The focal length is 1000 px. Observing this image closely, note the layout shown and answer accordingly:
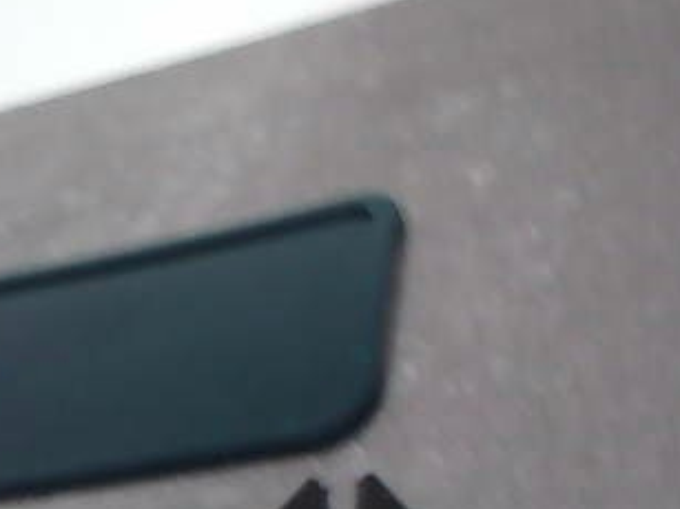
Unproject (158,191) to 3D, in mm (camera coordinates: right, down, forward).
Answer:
(-106, -37, 584)

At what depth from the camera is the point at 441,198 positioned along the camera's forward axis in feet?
1.54

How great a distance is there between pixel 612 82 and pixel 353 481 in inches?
10.60

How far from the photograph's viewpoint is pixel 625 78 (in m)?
0.51

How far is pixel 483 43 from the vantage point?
0.60 metres

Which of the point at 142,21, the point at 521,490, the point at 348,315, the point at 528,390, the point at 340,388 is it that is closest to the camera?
the point at 521,490

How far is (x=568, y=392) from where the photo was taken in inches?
13.28

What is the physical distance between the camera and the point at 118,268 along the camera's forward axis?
0.51 m

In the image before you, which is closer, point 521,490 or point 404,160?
point 521,490

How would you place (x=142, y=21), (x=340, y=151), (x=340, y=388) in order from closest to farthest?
1. (x=340, y=388)
2. (x=340, y=151)
3. (x=142, y=21)

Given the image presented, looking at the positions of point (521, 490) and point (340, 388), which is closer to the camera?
point (521, 490)

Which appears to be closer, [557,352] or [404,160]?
[557,352]

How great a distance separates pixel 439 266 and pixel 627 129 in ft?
0.39

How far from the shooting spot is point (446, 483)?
1.059ft

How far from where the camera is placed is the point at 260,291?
45.1 cm

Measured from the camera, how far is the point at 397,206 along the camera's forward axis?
467 millimetres

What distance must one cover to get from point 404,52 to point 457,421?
340mm

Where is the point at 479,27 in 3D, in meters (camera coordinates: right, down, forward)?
(0.086, -0.140, 0.619)

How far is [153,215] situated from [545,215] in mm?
231

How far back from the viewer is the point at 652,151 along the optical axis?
17.44 inches

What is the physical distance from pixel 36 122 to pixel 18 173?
0.09m

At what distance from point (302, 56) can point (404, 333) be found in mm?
337

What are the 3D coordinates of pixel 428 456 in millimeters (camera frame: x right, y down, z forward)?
(30, 68, 335)
